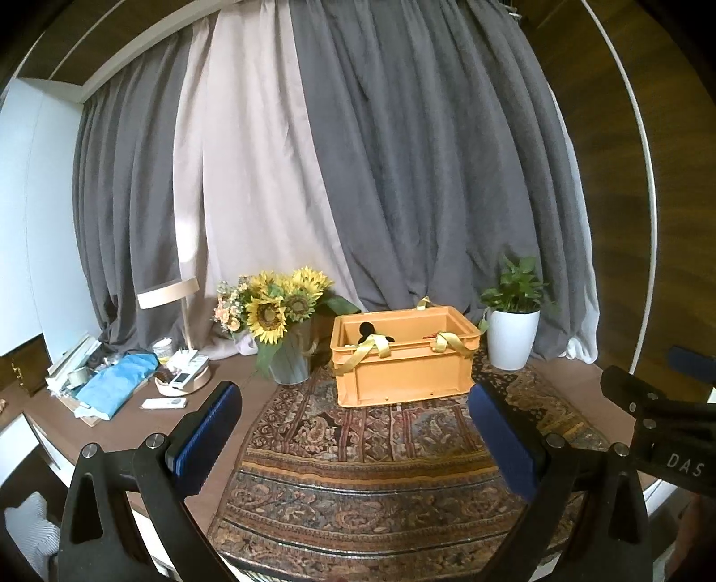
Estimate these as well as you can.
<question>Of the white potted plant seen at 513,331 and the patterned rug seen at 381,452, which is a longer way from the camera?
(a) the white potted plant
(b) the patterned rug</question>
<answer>a</answer>
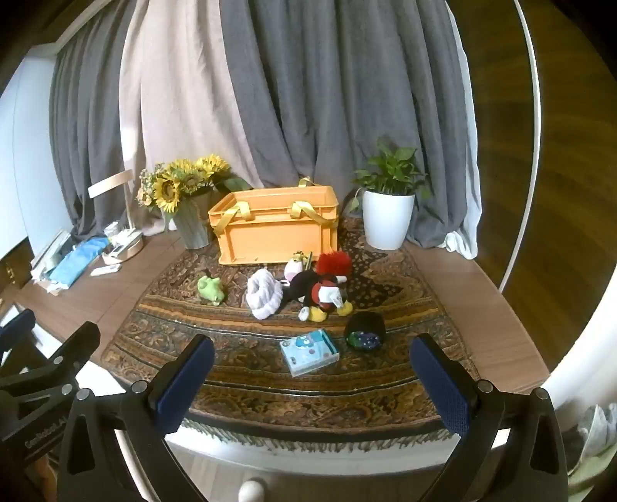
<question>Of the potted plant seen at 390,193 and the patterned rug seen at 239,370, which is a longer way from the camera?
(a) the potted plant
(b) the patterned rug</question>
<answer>a</answer>
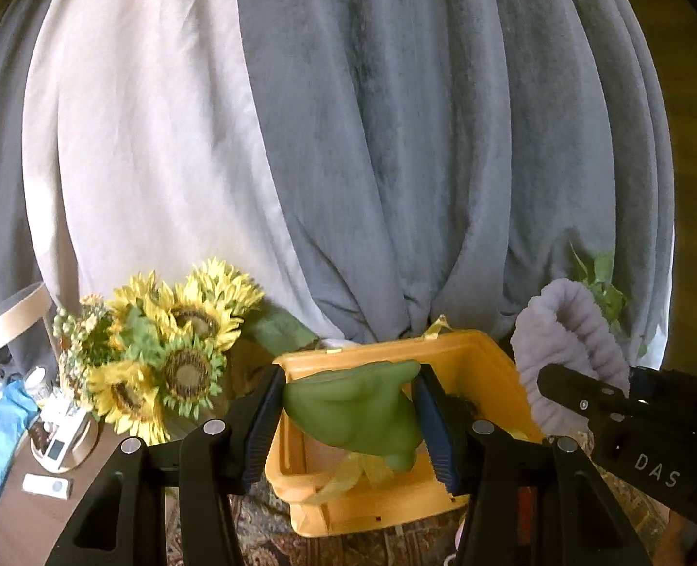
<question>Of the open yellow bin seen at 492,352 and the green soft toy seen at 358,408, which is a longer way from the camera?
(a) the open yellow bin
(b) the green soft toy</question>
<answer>a</answer>
